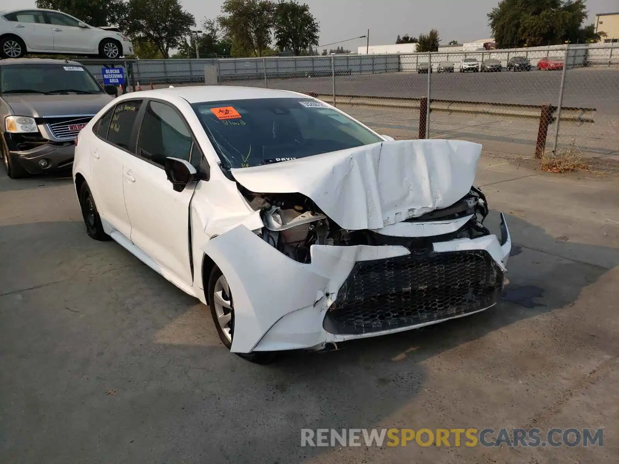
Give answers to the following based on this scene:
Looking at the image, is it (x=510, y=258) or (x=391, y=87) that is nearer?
(x=510, y=258)

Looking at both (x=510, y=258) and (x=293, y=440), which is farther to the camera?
(x=510, y=258)

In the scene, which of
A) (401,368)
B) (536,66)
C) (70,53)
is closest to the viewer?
(401,368)

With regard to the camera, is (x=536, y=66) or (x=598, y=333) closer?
(x=598, y=333)

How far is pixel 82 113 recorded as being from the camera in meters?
8.49

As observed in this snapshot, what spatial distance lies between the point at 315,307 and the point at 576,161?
702 cm

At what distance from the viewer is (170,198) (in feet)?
12.4

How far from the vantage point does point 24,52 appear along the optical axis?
16.2 meters

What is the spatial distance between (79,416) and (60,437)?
0.17 m

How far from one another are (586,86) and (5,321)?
25.4 metres

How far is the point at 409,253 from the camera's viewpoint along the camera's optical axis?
121 inches

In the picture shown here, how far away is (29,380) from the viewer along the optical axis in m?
3.24

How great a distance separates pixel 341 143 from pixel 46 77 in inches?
298

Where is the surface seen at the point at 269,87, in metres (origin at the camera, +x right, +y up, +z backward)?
(-1.42, 5.18, -18.45)

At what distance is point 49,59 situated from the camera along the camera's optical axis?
9.86 meters

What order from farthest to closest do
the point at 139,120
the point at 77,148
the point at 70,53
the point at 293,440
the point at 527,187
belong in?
the point at 70,53
the point at 527,187
the point at 77,148
the point at 139,120
the point at 293,440

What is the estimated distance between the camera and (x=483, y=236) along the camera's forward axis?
3479 mm

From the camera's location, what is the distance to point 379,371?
323 cm

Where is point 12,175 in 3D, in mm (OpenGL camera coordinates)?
(-5091, 964, -8812)

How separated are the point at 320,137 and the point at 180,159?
45.2 inches

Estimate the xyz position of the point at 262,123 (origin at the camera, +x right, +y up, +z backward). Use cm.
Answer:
(-37, 87, -409)

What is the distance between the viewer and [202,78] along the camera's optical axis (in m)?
22.1

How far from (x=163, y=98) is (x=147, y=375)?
2311 mm
